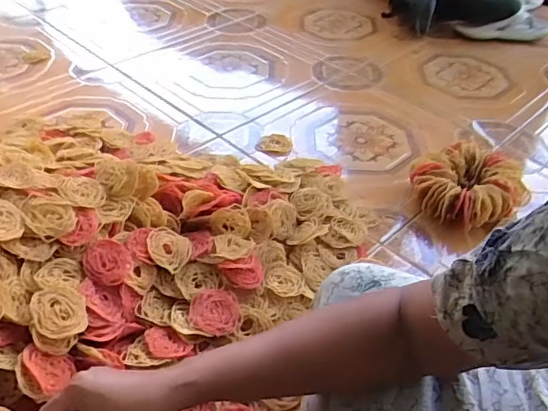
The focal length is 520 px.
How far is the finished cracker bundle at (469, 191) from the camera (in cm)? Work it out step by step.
Edge pixels: (411, 191), (530, 191)
True size ≈ 19.8 cm
Size in the image = 530 − 411 = 119 px
Distance from the camera = focal length × true size / size in the image = 520 × 19.8 / 119 = 86.5 cm
